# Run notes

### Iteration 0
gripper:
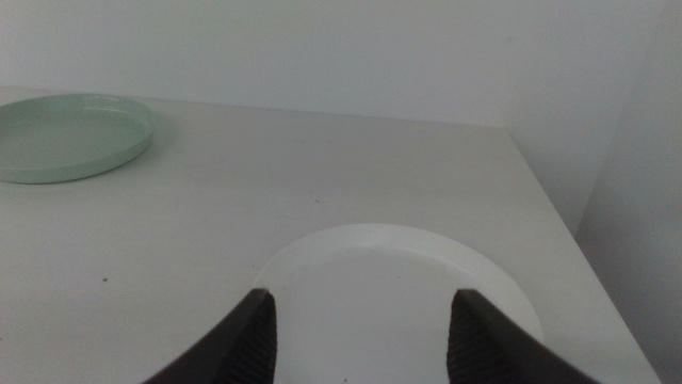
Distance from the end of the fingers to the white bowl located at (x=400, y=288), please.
I estimate 23.9cm.


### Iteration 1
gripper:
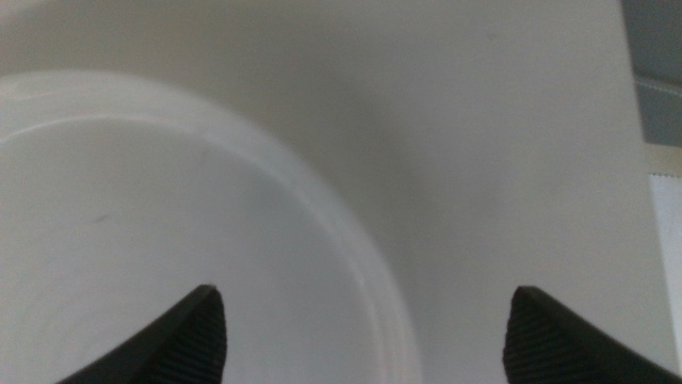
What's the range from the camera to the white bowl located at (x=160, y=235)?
Maybe 15.3cm.


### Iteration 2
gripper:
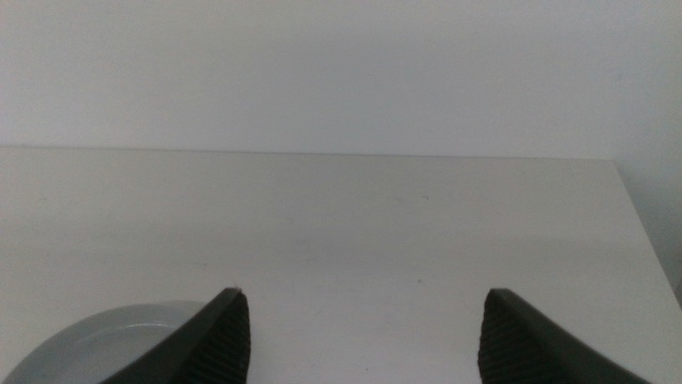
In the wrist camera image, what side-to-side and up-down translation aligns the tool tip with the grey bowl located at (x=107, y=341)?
Needs 21.8cm left and 20.5cm down to point at the grey bowl located at (x=107, y=341).

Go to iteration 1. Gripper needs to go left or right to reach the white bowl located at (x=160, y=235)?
Left, I think.

